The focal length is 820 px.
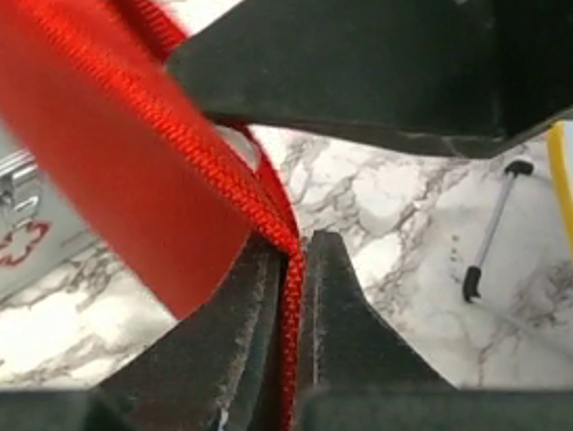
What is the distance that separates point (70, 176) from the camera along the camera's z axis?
0.505 feet

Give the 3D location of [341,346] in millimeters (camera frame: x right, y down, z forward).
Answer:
(6, 15, 93)

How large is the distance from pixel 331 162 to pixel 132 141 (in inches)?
18.79

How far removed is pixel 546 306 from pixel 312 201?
0.591 ft

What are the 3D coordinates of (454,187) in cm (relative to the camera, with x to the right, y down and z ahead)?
(12.9, -2.2, 62.3)

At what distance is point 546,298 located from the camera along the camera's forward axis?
575mm

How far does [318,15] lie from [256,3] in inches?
0.55

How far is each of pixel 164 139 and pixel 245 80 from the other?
0.037m

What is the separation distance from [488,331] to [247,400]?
49.2cm

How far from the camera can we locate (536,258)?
0.598 metres

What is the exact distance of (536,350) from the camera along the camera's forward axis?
1.796ft

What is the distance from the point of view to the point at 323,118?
0.169 meters

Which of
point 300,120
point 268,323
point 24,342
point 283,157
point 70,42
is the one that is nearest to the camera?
point 268,323

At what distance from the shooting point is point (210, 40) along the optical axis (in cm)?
16.4

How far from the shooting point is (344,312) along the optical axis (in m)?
0.104

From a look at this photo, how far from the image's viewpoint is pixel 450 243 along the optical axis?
58.8cm

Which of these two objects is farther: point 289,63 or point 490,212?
point 490,212

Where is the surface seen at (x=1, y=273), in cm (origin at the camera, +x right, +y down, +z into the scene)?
(-15.6, 3.1, 46.2)

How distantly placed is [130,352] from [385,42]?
34.5cm

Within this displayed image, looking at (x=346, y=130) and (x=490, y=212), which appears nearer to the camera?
(x=346, y=130)

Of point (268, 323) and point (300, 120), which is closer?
point (268, 323)

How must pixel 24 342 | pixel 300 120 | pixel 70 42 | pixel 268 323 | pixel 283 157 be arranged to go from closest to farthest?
pixel 268 323, pixel 70 42, pixel 300 120, pixel 24 342, pixel 283 157

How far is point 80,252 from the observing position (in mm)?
515
